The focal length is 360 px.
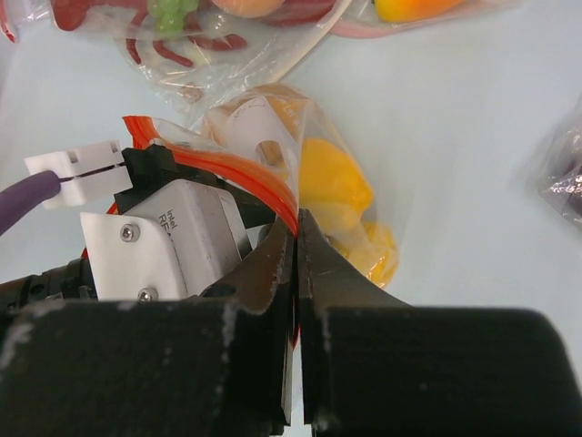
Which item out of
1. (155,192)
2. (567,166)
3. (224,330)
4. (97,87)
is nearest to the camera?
(224,330)

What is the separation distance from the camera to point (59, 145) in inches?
15.34

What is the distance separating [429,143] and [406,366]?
0.34 meters

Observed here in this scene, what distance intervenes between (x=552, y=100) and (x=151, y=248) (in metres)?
0.38

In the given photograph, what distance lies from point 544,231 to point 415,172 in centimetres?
12.7

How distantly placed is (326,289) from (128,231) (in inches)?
2.33

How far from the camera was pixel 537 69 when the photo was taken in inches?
12.88

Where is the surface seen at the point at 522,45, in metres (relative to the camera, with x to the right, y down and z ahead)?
(0.214, -0.165, 0.330)

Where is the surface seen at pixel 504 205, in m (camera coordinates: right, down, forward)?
(0.193, -0.014, 0.326)

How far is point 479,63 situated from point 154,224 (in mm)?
353

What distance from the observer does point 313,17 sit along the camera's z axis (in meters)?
0.34

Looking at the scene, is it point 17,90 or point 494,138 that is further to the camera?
point 17,90

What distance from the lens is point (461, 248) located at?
0.33 m

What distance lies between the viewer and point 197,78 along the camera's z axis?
36.7cm

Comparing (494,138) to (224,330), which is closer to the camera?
(224,330)

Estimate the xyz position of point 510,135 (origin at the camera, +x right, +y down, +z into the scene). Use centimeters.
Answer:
(20.1, -8.0, 32.8)

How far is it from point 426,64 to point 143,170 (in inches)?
12.76

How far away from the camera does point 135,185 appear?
0.10 metres

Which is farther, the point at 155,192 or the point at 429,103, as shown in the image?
the point at 429,103

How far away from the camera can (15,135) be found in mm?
397

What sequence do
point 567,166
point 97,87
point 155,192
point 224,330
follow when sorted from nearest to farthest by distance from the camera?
point 224,330 < point 155,192 < point 567,166 < point 97,87

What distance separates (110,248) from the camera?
100 millimetres

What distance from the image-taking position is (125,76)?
1.260ft
